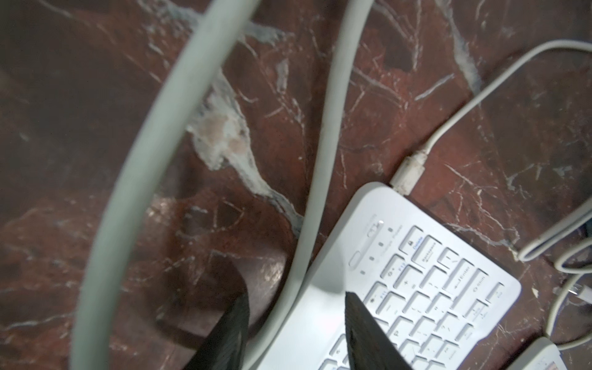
1. In image coordinates, is the end effector's position left of the white power strip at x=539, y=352?
[A] No
[B] Yes
[B]
2. Is the gripper to the right or left of the small connector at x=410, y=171 in the image?
[A] left
[B] right
[A]
3. If the robot picked up the small connector and carried it to the white power strip, would that object end up farther from the camera or closer to it than where it started?
[A] closer
[B] farther
[B]
4. Up or down in the image: which way must the small connector move to reach the white power strip?
[A] down
[B] up
[A]
